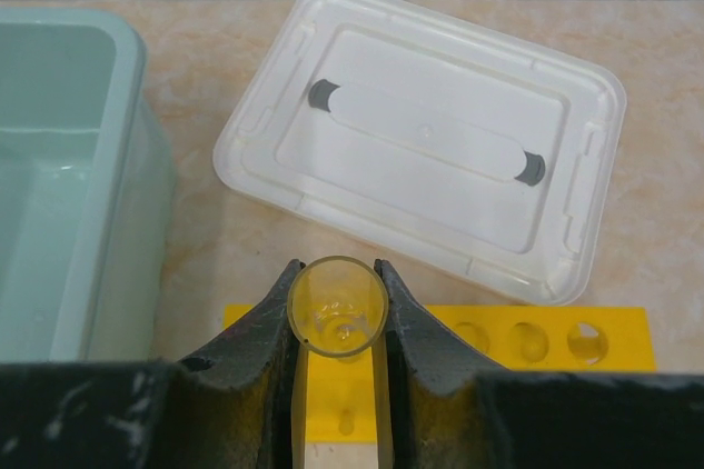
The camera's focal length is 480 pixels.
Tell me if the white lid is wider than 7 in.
Yes
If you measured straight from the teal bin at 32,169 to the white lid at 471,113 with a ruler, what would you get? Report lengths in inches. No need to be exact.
14
